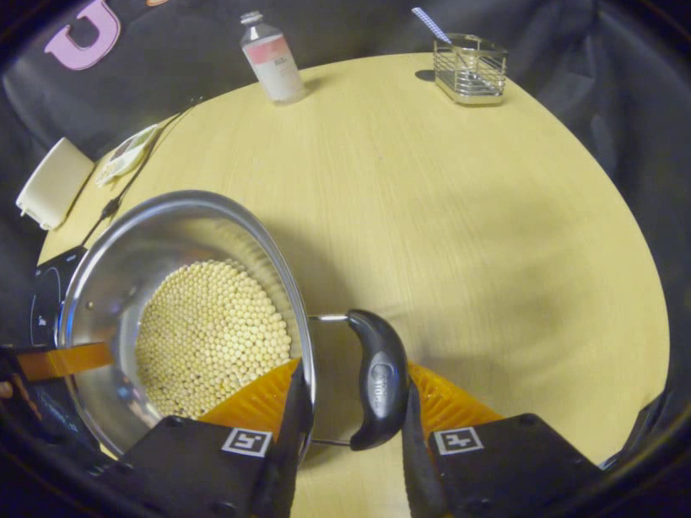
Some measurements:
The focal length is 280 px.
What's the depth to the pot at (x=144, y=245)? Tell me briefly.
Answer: It's roughly 20.1cm from the lens.
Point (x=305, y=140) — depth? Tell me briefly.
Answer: Estimated at 30.3cm.
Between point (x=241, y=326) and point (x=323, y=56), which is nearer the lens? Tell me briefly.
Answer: Point (x=241, y=326) is in front.
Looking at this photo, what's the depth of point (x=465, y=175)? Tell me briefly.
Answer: Somewhere near 23.2cm.
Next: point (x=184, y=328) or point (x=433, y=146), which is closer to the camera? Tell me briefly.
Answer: Should be point (x=184, y=328).
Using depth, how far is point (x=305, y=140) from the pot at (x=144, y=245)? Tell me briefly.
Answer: Straight line: 22.7cm.
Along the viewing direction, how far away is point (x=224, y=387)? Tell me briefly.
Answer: It's about 17.3cm away.
